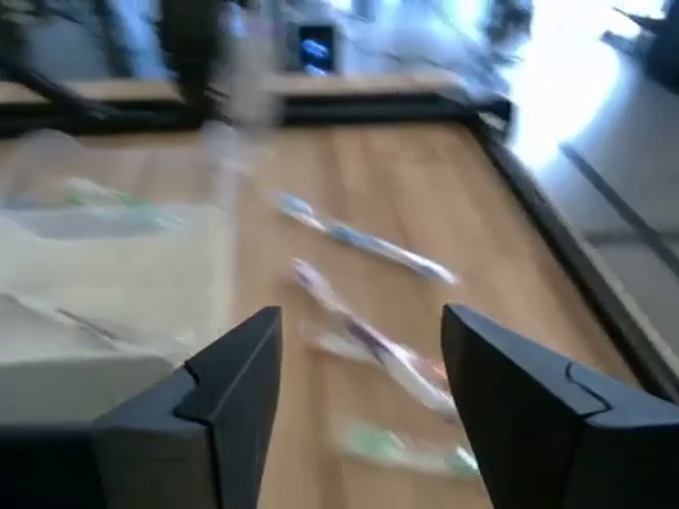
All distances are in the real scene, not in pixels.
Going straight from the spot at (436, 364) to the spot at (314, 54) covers 2063 millimetres.
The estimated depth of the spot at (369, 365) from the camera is 346 millimetres.
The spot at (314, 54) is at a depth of 2134 millimetres.
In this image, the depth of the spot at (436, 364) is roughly 349 millimetres.
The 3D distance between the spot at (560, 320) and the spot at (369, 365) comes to 167 millimetres.
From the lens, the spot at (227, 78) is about 592 millimetres away.
